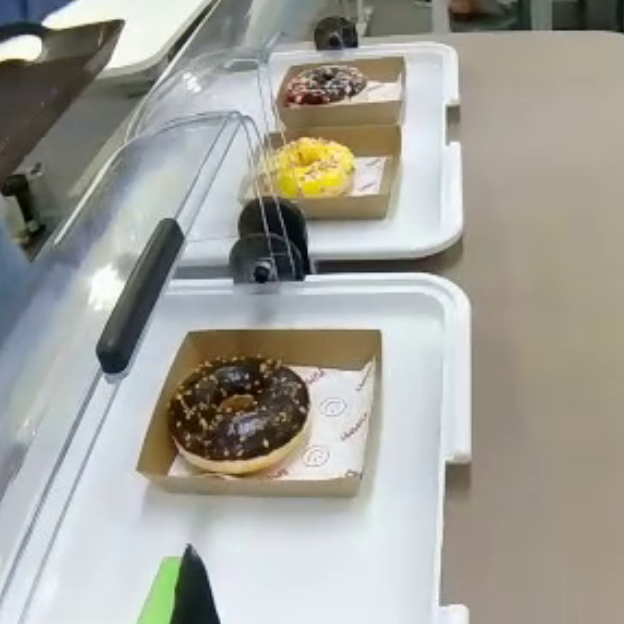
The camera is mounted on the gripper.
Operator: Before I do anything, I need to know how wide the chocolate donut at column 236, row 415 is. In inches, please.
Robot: approximately 3.5 inches
